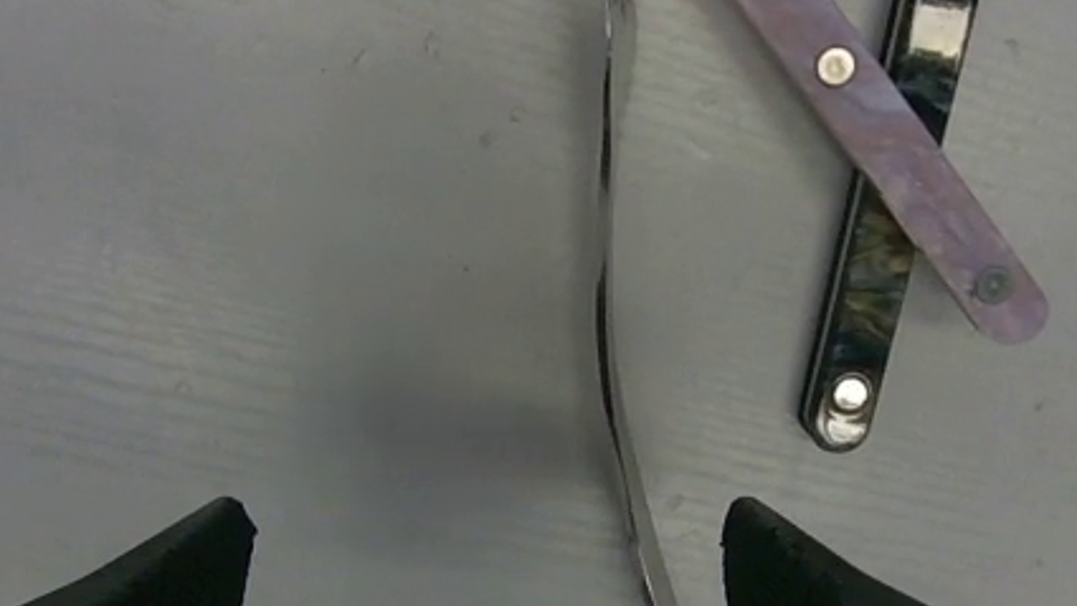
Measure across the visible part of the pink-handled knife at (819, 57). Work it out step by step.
True span ≈ 1.2 cm
Edge pixels: (791, 79), (856, 31)
Span in the image = √((856 - 791)² + (79 - 31)²) = 81 px
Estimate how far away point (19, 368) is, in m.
0.18
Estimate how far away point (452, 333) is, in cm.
18.4
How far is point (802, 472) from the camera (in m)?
0.20
